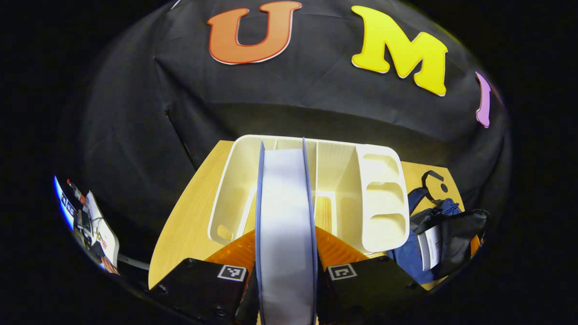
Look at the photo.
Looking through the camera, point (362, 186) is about 23.4cm away.
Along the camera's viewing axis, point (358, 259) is 7.1cm out.
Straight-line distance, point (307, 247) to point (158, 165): 74.0cm.
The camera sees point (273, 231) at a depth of 10.3cm.
